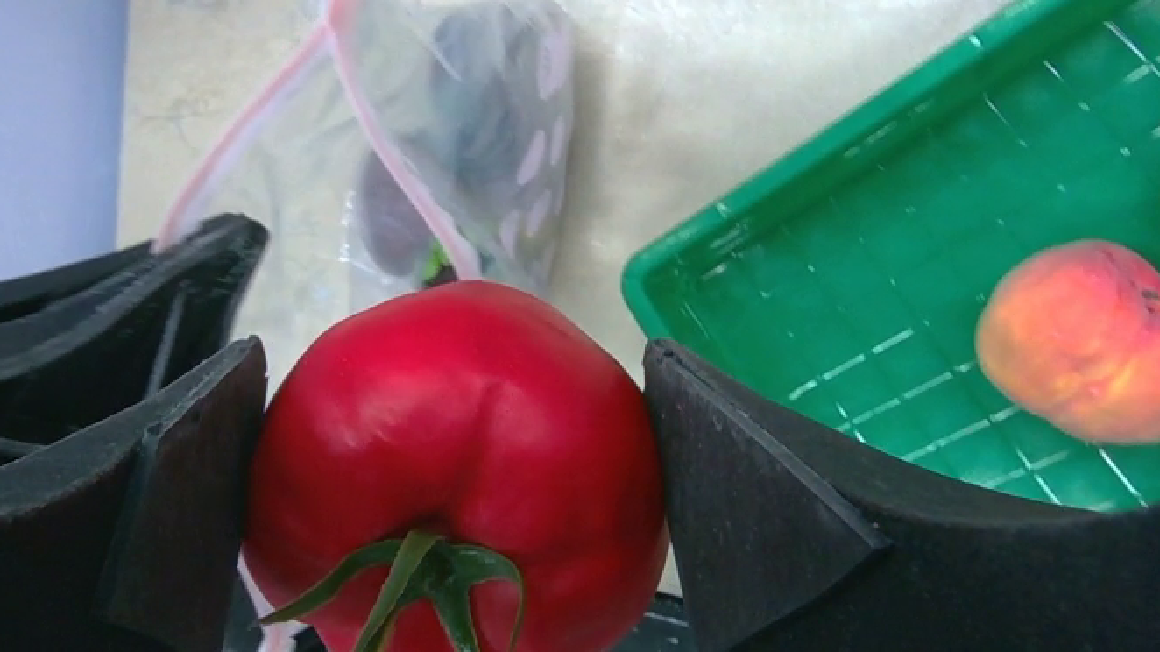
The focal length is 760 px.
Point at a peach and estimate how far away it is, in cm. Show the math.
Position in the image: (1085, 332)
Endpoints: (1086, 240), (1086, 440)
Apparent span = 440 - 240 = 200 px
Physical span: about 7.8 cm
Depth = focal length * physical span / apparent span = 760 * 7.8 / 200 = 29.6 cm
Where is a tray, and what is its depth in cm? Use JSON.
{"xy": [1013, 151], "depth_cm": 34.9}
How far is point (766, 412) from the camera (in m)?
0.108
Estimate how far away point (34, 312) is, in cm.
19.1
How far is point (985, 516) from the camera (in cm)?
6.7
